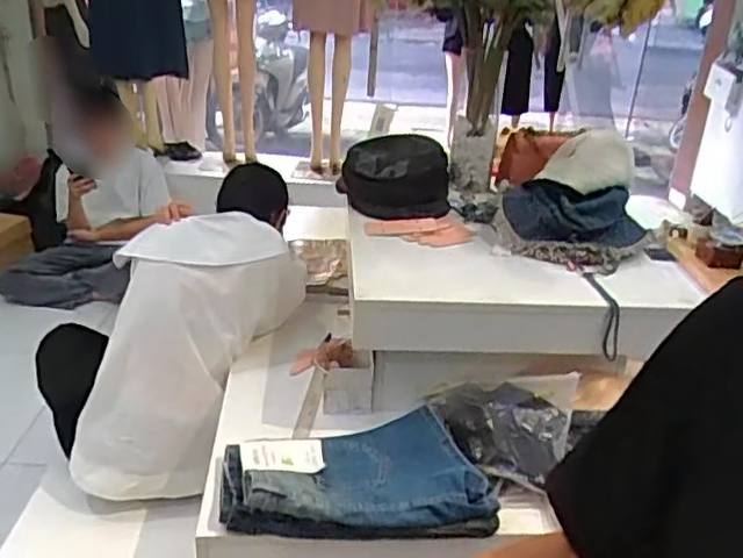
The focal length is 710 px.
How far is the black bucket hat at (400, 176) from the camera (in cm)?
158.1
